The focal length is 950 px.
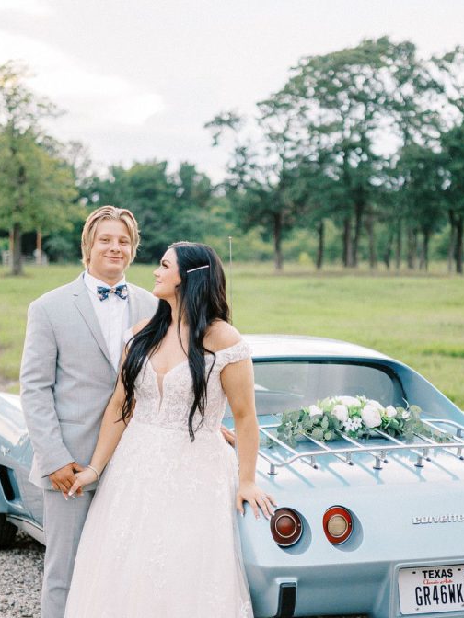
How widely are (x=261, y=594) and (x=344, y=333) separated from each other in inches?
660

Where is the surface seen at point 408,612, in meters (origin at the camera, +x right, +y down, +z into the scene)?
(0.65, 1.12, 3.48)

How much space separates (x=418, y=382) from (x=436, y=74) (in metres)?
41.2

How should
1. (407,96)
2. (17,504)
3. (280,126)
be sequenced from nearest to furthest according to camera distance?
(17,504), (407,96), (280,126)

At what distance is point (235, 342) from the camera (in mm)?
3521

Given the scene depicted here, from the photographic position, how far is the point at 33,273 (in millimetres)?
58883

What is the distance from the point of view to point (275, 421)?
4.35 m

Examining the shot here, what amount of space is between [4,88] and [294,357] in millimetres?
56315

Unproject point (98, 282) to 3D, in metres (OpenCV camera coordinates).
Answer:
(-0.53, -0.10, 3.76)

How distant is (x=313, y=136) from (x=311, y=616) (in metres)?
52.7

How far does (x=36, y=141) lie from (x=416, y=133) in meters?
24.9

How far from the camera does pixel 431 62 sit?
45.3 meters

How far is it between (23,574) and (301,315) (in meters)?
19.9

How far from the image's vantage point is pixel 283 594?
11.0ft

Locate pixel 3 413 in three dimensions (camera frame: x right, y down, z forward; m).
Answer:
(-1.29, 0.59, 5.39)

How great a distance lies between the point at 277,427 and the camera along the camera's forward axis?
4176mm

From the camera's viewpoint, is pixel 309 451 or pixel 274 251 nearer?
pixel 309 451

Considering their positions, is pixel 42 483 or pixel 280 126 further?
pixel 280 126

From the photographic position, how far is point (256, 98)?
5671cm

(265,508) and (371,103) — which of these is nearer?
(265,508)

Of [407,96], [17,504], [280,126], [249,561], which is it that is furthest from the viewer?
[280,126]

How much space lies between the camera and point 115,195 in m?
78.9

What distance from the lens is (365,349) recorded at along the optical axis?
16.0 ft
